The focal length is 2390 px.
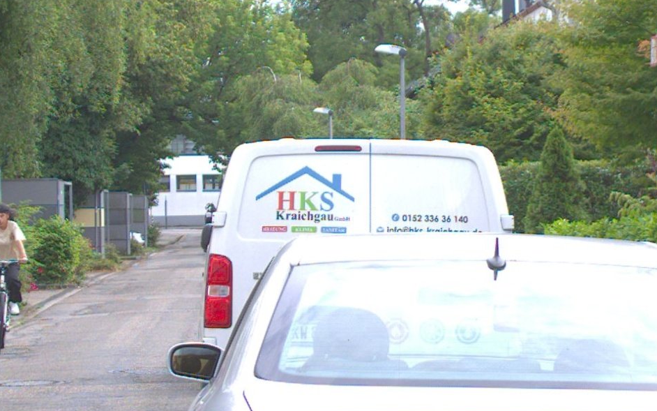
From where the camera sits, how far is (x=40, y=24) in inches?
2011

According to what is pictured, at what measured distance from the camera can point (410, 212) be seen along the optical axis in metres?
13.3

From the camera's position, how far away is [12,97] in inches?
2006

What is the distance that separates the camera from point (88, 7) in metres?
49.1

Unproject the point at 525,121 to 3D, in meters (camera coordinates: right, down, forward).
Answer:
(2.88, -1.21, 34.89)

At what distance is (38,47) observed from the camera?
51.6 m

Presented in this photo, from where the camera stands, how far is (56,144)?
54.1 metres

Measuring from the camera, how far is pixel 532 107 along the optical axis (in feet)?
114

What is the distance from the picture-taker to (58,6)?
1907 inches

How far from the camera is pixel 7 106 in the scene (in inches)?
1968

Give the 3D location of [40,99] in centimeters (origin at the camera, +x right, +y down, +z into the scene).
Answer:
(-619, -227, 5150)

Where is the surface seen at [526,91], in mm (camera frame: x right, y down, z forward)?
(2912, -1661, 35204)
